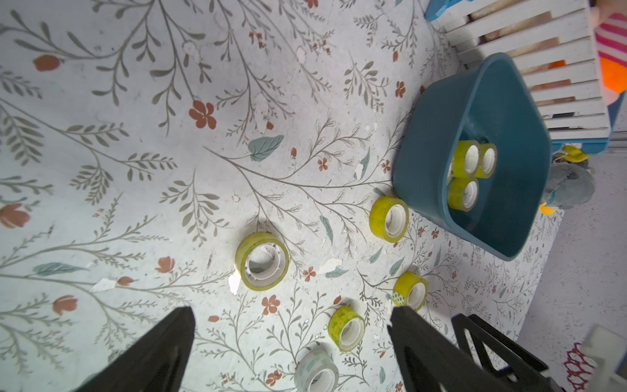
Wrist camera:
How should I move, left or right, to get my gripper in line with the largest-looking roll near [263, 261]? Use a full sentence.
To line up with the largest-looking roll near [263, 261], the gripper must shift left.

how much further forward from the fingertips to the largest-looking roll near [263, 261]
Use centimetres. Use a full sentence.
Along where the gripper points, the separation between its tips and the largest-looking roll near [263, 261] is 9 cm.

